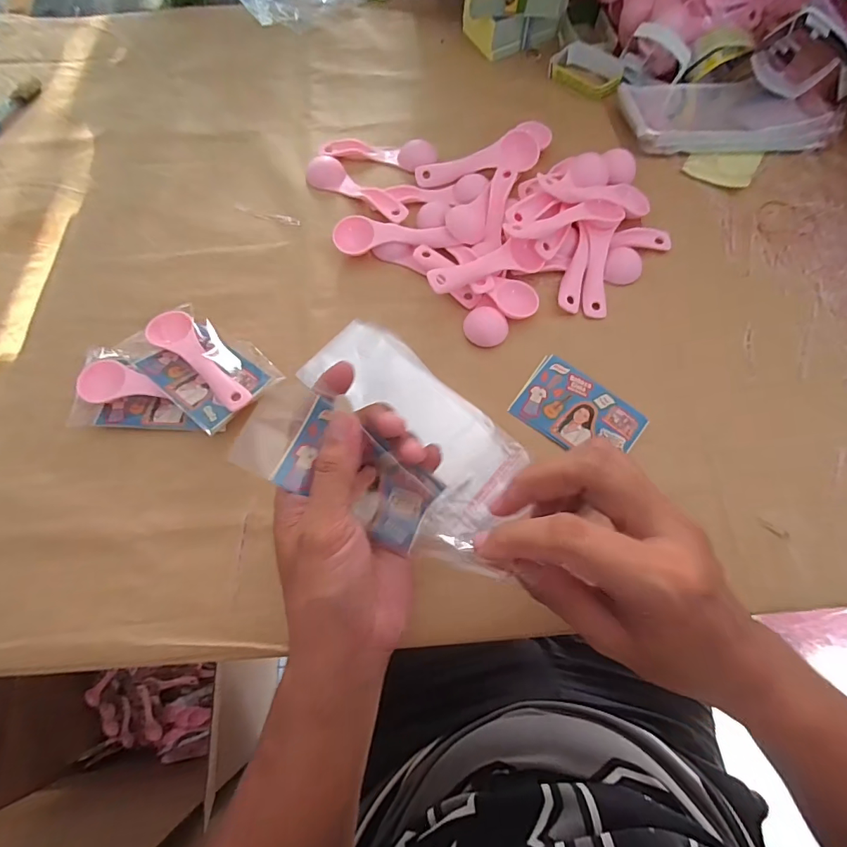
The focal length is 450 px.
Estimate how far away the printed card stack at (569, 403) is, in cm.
34.7
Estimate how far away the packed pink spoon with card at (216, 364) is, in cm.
35.4
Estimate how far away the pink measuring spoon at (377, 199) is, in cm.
41.2
